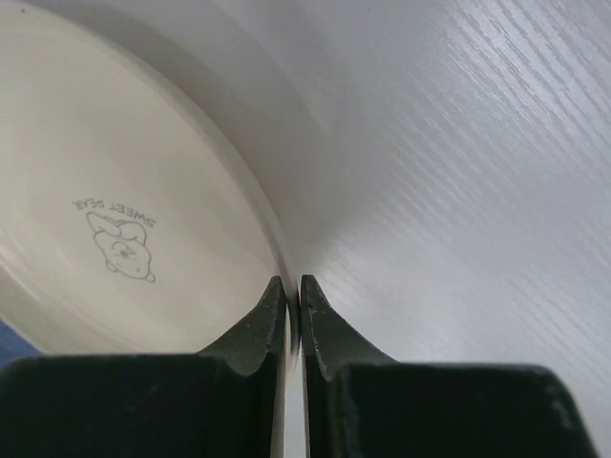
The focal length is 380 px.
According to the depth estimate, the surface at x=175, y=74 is 13.7 cm from the camera.
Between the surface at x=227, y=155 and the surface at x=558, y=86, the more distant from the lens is the surface at x=227, y=155.
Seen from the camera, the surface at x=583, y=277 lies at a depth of 14.3 cm.
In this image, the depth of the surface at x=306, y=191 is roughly 15.1 cm.
